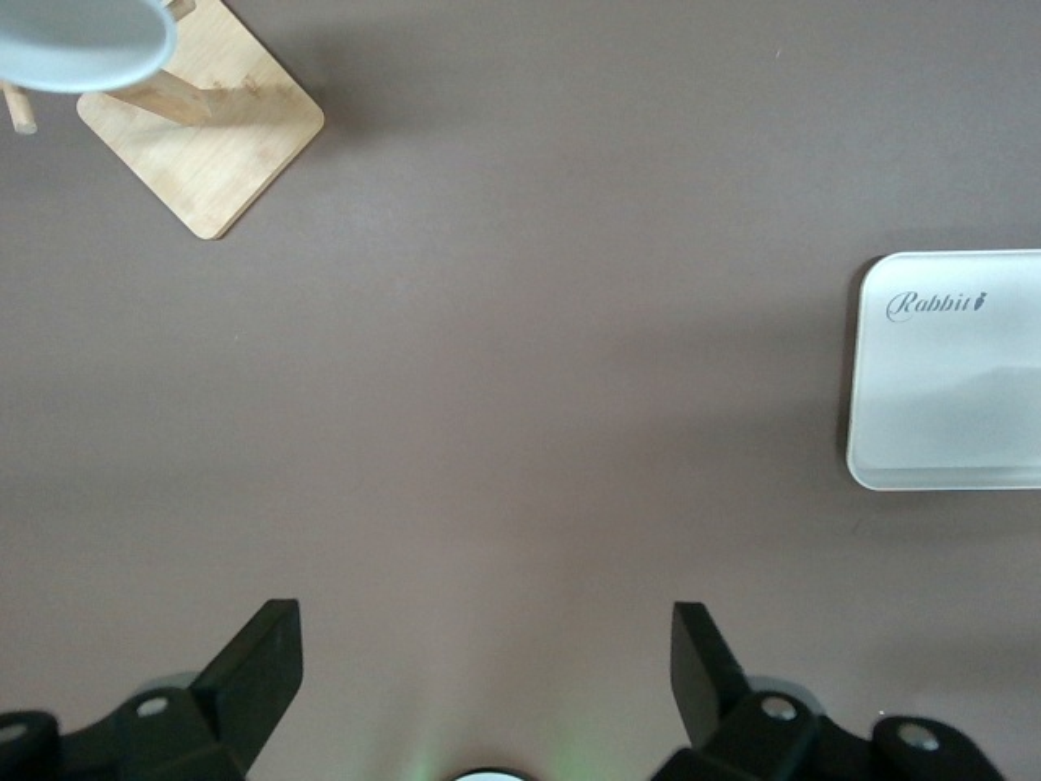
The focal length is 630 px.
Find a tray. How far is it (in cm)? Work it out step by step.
Location: (945, 407)
Endpoints: (944, 253), (944, 488)
Size in the image = 488 - 253 = 235 px
Real size ≈ 22.3 cm
Depth = focal length × real size / size in the image = 630 × 22.3 / 235 = 59.8 cm
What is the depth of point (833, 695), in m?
0.653
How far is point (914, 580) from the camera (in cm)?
62.5
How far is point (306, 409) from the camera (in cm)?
60.8
